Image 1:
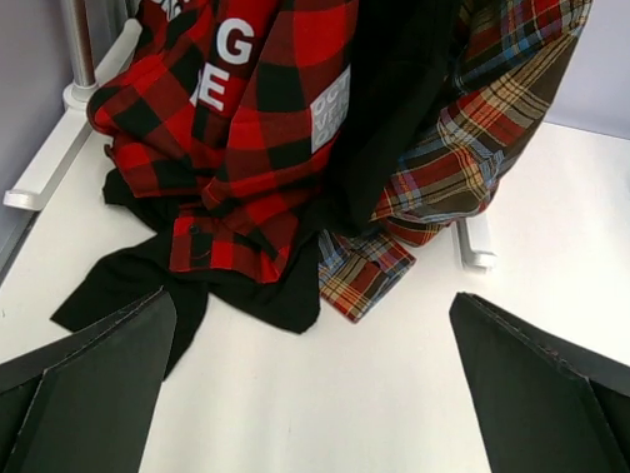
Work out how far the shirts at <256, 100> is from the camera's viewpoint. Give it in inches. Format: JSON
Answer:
{"estimate_in": 14.2}
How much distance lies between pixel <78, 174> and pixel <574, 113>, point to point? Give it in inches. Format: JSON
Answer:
{"estimate_in": 30.7}
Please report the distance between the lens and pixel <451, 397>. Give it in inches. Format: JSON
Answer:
{"estimate_in": 18.6}
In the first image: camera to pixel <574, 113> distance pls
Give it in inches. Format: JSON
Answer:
{"estimate_in": 32.7}
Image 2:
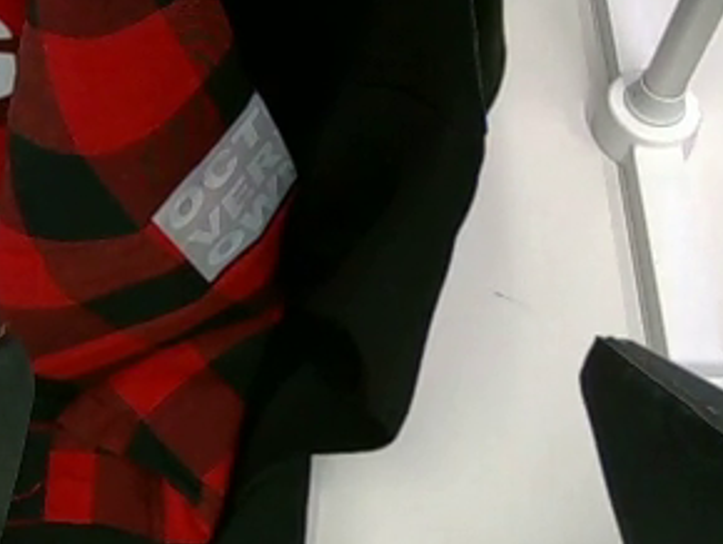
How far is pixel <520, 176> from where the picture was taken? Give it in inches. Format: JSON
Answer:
{"estimate_in": 22.5}
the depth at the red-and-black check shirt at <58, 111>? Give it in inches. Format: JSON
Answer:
{"estimate_in": 9.5}
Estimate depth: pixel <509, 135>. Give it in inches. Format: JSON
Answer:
{"estimate_in": 23.1}
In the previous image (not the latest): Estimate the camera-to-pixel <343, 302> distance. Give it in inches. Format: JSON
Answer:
{"estimate_in": 20.1}
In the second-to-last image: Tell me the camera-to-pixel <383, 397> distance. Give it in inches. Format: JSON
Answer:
{"estimate_in": 18.1}
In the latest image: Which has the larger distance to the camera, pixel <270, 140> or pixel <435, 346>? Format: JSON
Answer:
{"estimate": "pixel <435, 346>"}
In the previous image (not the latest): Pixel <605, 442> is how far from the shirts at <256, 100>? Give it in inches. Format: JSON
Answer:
{"estimate_in": 12.9}
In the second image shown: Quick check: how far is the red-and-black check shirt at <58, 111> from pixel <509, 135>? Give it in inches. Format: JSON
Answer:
{"estimate_in": 15.1}
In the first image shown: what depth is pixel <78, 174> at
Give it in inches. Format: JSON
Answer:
{"estimate_in": 21.8}
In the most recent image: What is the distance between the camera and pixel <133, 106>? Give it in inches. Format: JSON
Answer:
{"estimate_in": 9.4}
